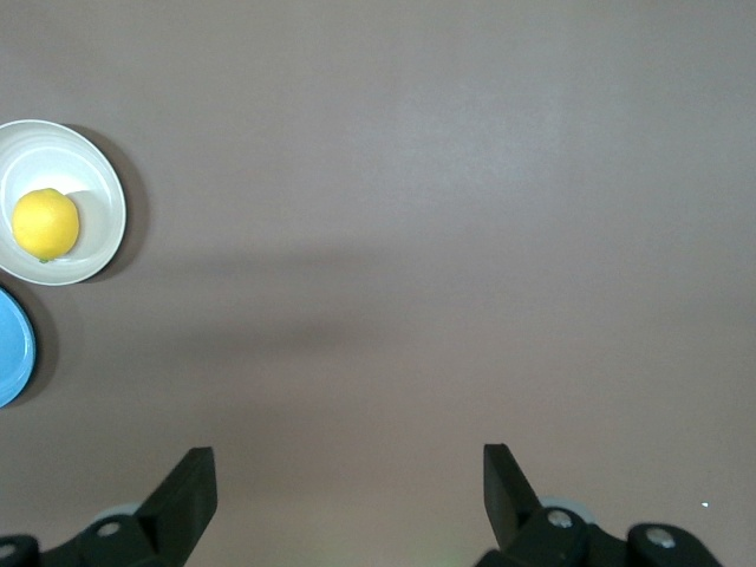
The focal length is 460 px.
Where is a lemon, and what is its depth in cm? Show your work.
Location: (45, 222)
Edges: (22, 247), (70, 199)
Apparent span = sqrt((70 - 22)^2 + (247 - 199)^2) = 68 px
Physical span ≈ 7.5 cm
Distance = focal length * physical span / apparent span = 460 * 7.5 / 68 = 50.7 cm
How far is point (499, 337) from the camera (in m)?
0.58
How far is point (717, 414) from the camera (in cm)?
60.0
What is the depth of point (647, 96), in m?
0.53
